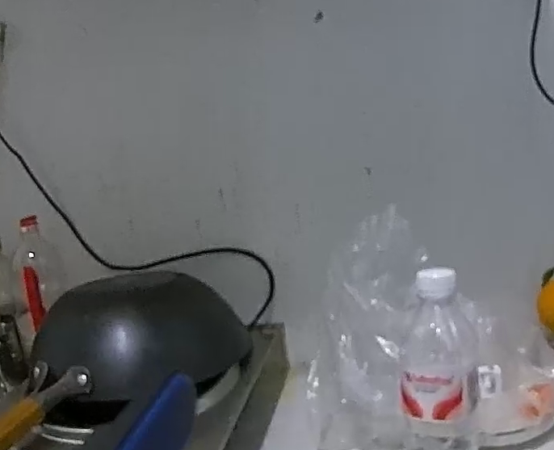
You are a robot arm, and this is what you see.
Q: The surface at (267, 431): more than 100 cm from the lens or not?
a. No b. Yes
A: a
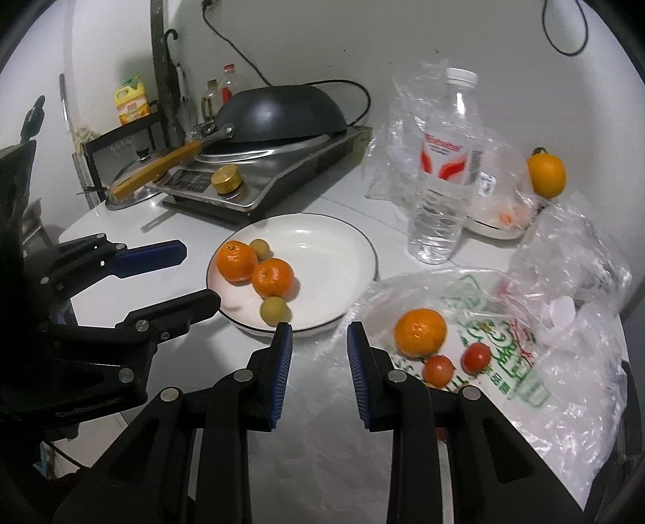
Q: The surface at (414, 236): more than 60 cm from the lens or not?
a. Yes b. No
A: b
